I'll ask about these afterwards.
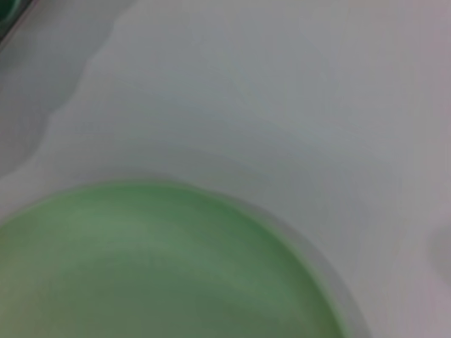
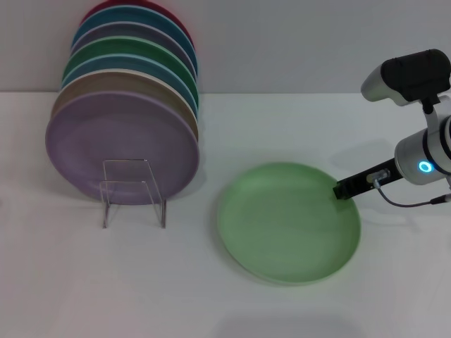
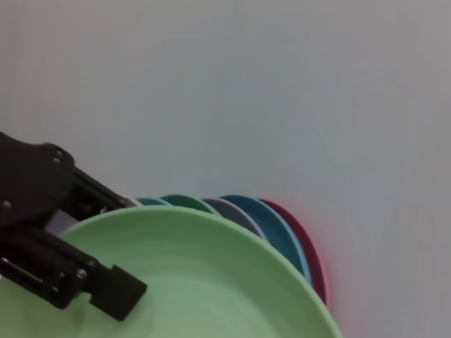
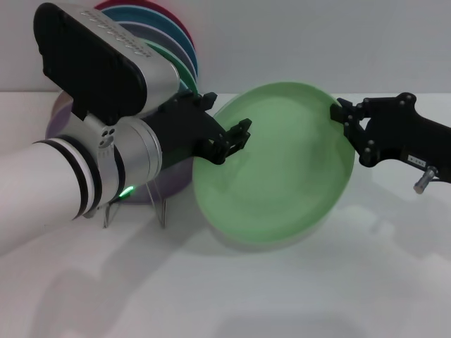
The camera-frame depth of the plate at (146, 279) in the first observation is 24.8 cm.
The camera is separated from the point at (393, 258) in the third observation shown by 45.4 cm.
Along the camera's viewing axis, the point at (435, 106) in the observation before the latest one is 43.6 cm out.
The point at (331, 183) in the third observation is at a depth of 49.1 cm.
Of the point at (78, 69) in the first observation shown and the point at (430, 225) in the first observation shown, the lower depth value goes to the point at (430, 225) in the first observation shown.
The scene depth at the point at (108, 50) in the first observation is 31.1 cm.
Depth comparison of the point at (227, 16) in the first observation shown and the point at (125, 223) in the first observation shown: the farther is the point at (227, 16) in the first observation shown.
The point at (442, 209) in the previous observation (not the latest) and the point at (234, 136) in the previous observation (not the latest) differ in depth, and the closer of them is the point at (442, 209) in the previous observation (not the latest).
